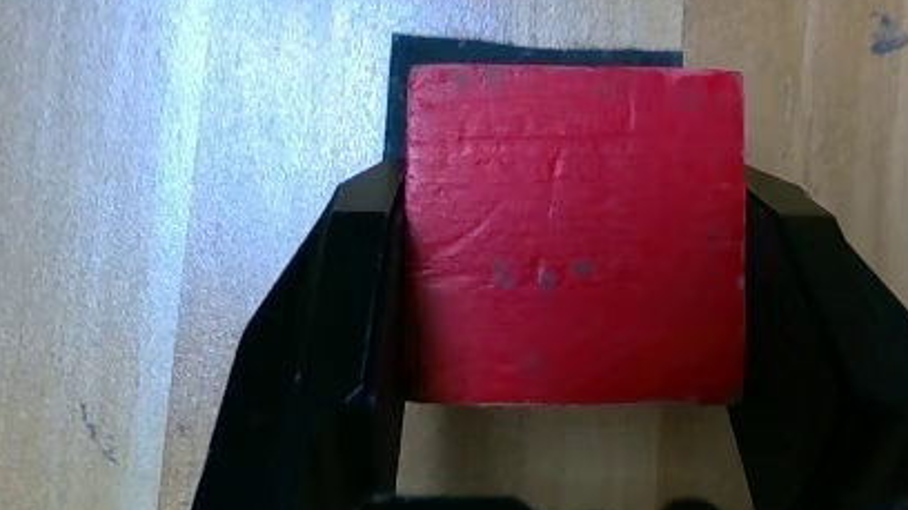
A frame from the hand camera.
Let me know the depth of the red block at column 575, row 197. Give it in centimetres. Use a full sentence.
In camera coordinates, the red block at column 575, row 197 has a depth of 10.8 cm.
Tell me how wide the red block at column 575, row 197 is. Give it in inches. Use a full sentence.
The red block at column 575, row 197 is roughly 1.6 in across.
